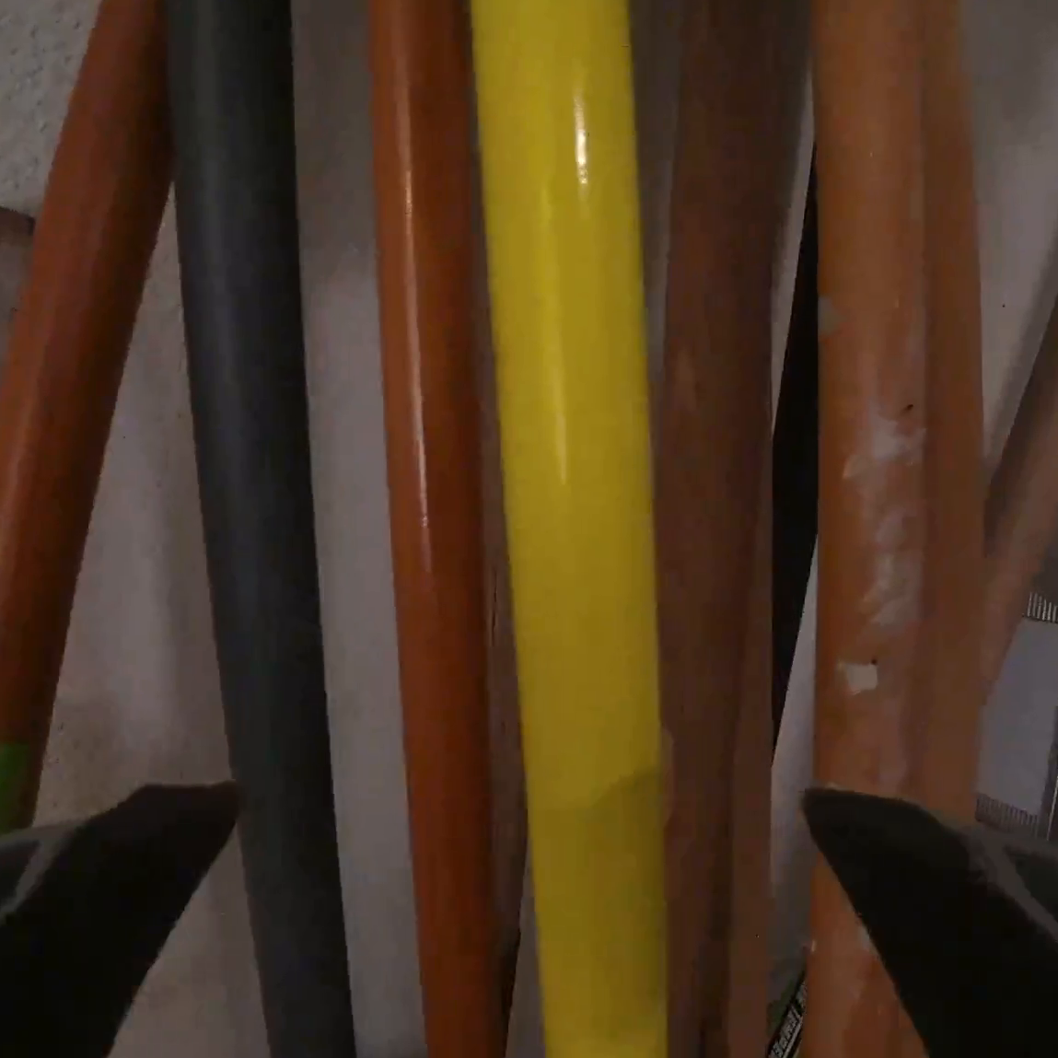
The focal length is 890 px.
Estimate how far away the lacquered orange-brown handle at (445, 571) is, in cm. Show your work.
Physical size ≈ 2.3 cm
Endpoints: (393, 574), (487, 570)
Size in pixels = √((487 - 393)² + (574 - 570)²) = 94 px
Distance = focal length × physical size / size in pixels = 890 × 2.3 / 94 = 21.8 cm
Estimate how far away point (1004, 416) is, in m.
0.576
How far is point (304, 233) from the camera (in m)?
0.314
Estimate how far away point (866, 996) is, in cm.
20.8
